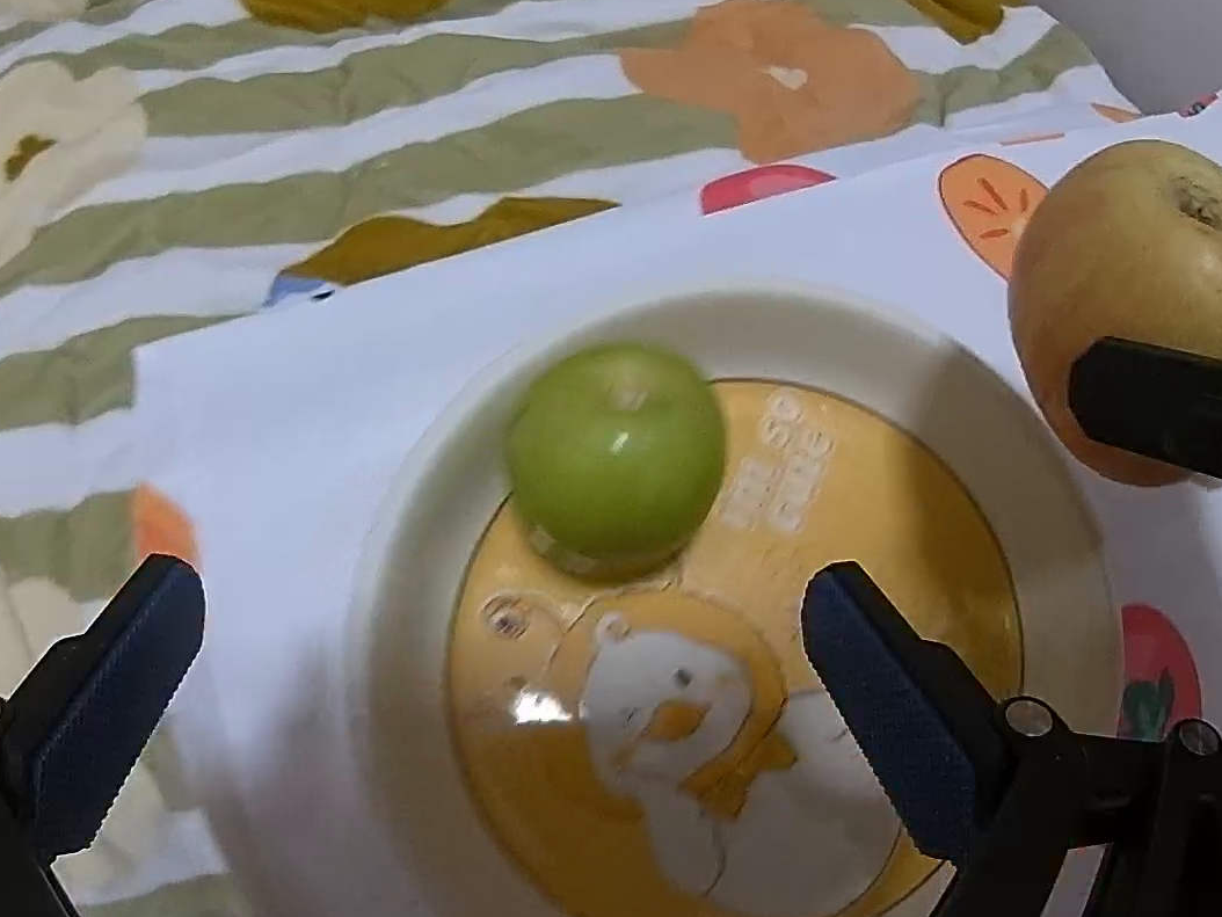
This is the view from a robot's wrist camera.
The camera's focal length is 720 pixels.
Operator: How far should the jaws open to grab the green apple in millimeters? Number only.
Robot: 48
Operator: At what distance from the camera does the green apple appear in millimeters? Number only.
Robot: 146
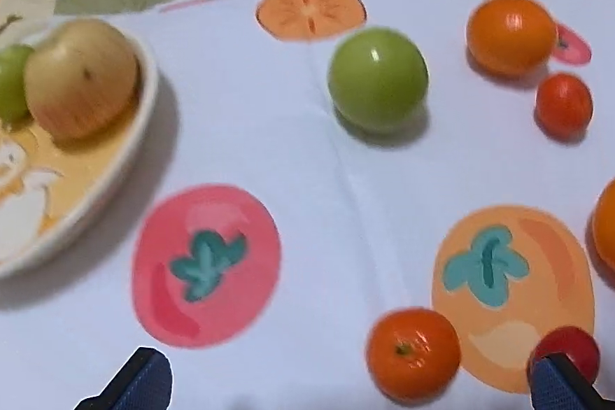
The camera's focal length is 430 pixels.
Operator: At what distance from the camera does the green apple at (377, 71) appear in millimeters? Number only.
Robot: 198
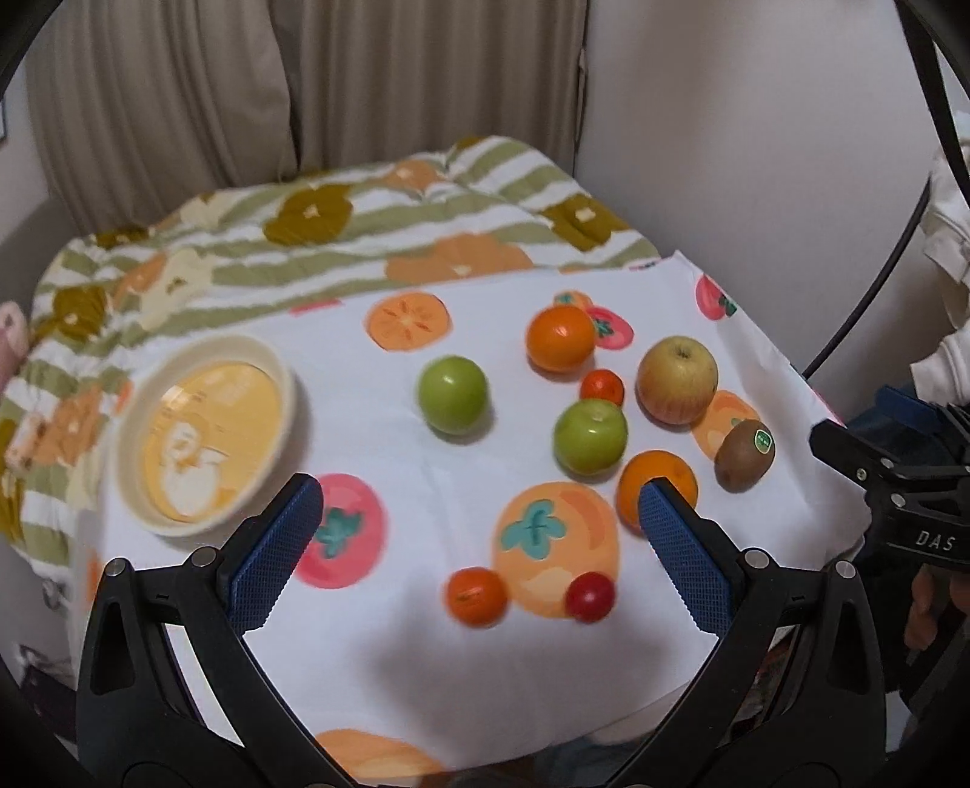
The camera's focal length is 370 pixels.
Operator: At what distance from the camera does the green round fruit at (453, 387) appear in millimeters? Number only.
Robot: 249
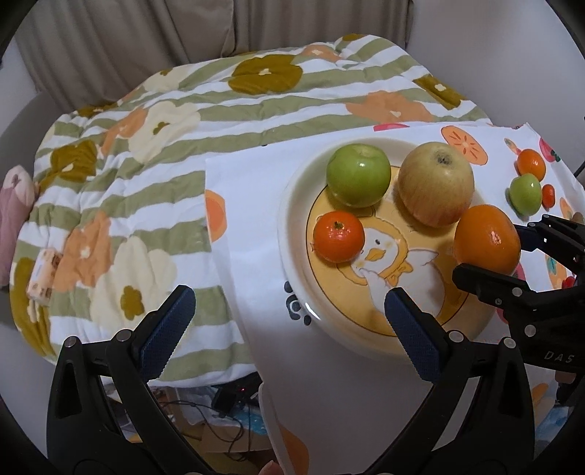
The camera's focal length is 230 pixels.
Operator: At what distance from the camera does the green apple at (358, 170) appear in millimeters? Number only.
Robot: 152
